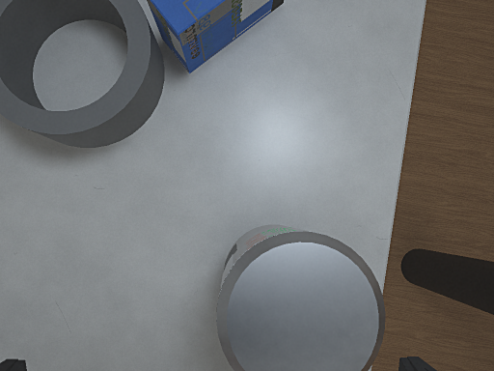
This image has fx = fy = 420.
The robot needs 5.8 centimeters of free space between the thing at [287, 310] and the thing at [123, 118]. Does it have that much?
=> yes
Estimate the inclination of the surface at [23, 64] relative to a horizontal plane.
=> 90°
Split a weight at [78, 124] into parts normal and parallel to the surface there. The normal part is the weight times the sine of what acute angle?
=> 90°
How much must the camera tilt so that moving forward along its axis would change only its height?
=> 4°
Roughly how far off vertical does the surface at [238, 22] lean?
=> 0°
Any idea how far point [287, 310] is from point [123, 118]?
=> 15.3 centimeters
